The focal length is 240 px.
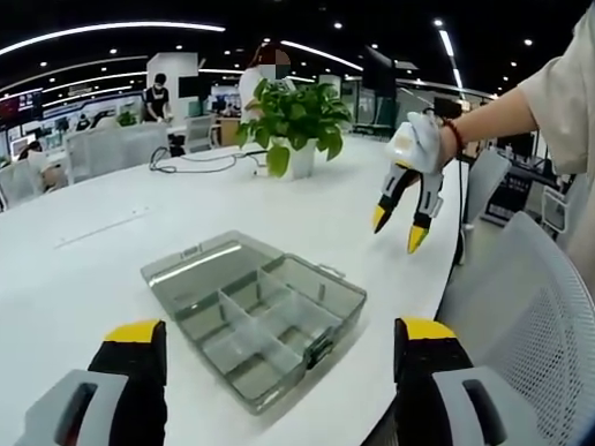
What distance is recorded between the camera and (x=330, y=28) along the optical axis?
12.391 ft

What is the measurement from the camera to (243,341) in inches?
8.97

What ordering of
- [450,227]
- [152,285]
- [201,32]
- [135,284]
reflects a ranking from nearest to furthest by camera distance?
1. [152,285]
2. [135,284]
3. [450,227]
4. [201,32]

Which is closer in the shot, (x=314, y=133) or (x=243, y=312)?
(x=243, y=312)

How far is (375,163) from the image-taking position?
103.4cm

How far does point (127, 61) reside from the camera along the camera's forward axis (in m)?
3.802

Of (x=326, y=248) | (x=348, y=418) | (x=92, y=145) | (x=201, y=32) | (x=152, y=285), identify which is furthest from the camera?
(x=201, y=32)

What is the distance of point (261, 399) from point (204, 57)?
6.410m

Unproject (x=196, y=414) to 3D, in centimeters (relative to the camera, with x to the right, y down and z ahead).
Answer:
(-8.1, 16.5, 14.6)

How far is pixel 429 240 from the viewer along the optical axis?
43.5 centimetres

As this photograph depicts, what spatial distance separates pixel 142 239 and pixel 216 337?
0.275 metres

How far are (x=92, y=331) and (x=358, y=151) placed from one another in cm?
136.1

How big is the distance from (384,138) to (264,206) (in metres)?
1.741

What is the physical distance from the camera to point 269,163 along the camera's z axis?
0.680 m

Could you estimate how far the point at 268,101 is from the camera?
0.671 metres

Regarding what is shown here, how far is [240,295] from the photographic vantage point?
0.854ft

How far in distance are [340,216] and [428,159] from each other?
25.9 cm

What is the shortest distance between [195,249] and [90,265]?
208 millimetres

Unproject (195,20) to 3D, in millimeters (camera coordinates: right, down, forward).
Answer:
(-1853, -3872, 3108)

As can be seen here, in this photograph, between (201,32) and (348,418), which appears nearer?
(348,418)

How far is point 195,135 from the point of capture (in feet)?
8.965

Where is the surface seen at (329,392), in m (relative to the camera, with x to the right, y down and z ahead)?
(0.032, 0.154, 0.181)

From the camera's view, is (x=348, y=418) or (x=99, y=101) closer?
(x=348, y=418)
